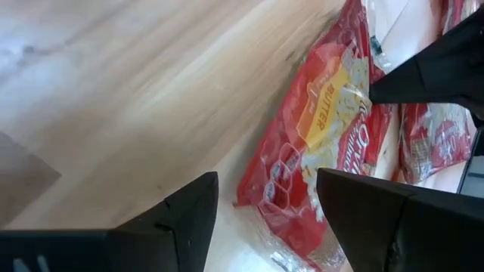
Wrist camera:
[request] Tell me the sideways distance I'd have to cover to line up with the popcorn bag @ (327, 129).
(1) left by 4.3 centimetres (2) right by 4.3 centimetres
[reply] 2
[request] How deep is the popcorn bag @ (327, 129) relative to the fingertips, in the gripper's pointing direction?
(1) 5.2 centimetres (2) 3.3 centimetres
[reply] 1
